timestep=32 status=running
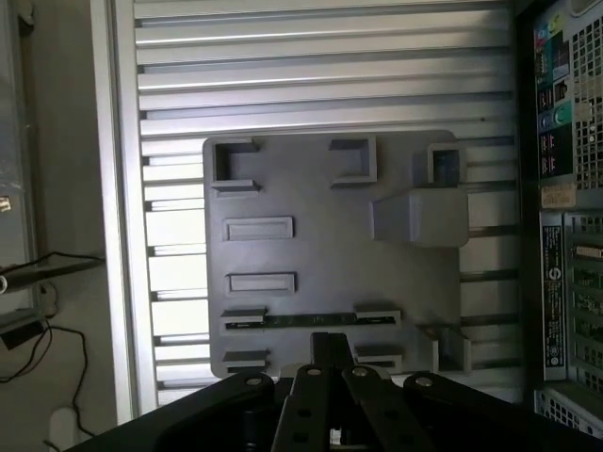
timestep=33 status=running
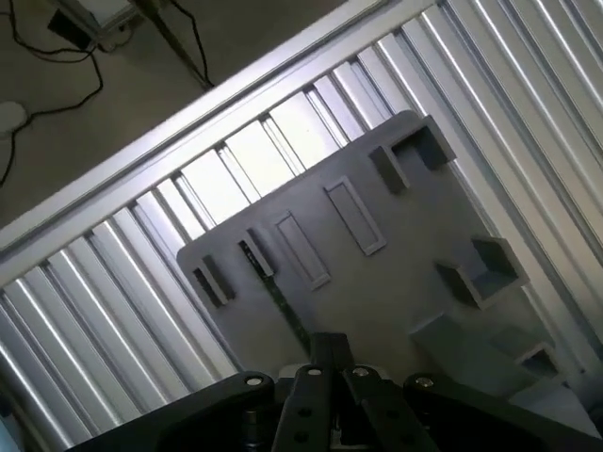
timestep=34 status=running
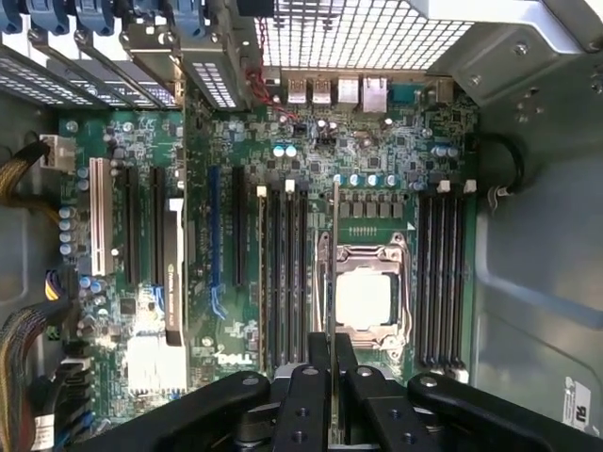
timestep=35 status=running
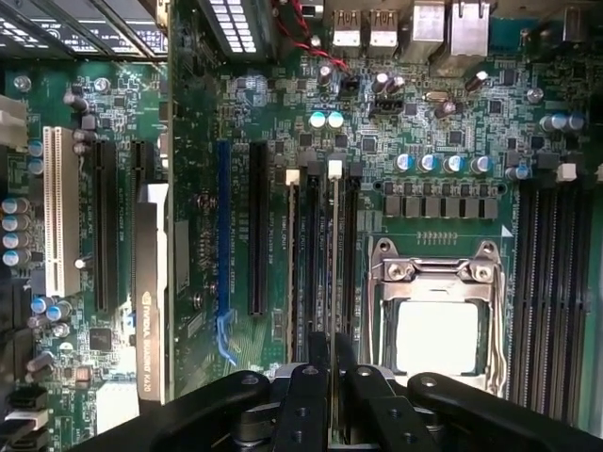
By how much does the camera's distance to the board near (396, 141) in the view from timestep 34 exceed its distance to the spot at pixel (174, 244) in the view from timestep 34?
~2.8 inches.
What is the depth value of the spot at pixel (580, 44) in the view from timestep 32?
~10.0 inches.
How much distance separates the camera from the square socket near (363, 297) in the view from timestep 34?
~11.3 inches.
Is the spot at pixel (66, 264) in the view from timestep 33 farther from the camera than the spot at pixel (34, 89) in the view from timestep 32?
Nope.
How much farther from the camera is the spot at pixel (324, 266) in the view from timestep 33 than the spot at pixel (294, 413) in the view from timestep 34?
7.3 inches.
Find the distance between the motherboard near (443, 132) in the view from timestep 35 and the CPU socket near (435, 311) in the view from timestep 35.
~3.7 inches.
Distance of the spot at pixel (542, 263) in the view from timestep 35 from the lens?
~7.7 inches.
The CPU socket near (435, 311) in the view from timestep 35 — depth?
~7.7 inches.
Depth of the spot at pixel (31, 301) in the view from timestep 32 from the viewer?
~41.8 inches.
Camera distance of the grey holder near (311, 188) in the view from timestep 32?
~12.4 inches.
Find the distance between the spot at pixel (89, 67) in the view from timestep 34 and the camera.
~7.7 inches.
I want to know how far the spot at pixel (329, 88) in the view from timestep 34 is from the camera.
~10.5 inches.
